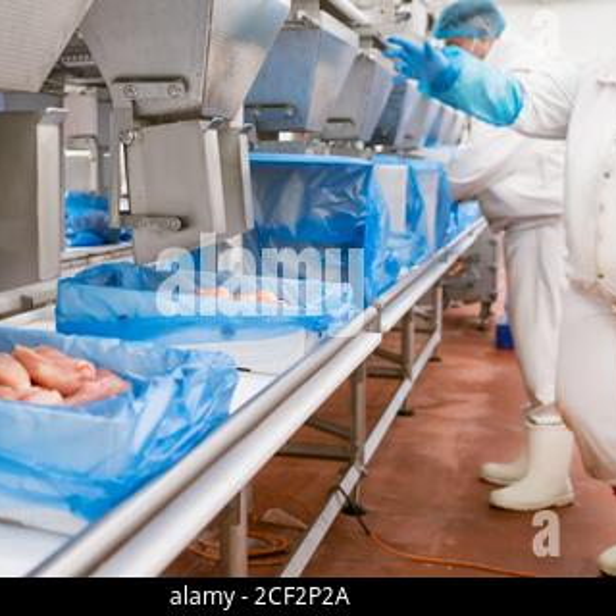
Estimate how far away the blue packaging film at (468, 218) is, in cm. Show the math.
Edge pixels: (464, 200), (464, 231)
True size ≈ 17.9 cm
Size in pixels = 231 − 200 = 31 px
Focal length ≈ 900 px
Distance from the camera = focal length × true size / size in pixels = 900 × 17.9 / 31 = 519.7 cm
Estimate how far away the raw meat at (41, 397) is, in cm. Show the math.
Edge pixels: (25, 394), (63, 400)
True size ≈ 5.2 cm
Size in pixels = √((63 − 25)² + (400 − 394)²) = 38 px
Distance from the camera = focal length × true size / size in pixels = 900 × 5.2 / 38 = 123.2 cm
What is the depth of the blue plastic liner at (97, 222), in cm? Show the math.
Edge pixels: (64, 232), (130, 232)
True size ≈ 23.3 cm
Size in pixels = 130 − 64 = 66 px
Distance from the camera = focal length × true size / size in pixels = 900 × 23.3 / 66 = 317.7 cm
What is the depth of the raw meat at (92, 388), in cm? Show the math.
Edge pixels: (65, 403), (127, 382)
True size ≈ 9.2 cm
Size in pixels = √((127 − 65)² + (403 − 382)²) = 65 px
Distance from the camera = focal length × true size / size in pixels = 900 × 9.2 / 65 = 127.4 cm
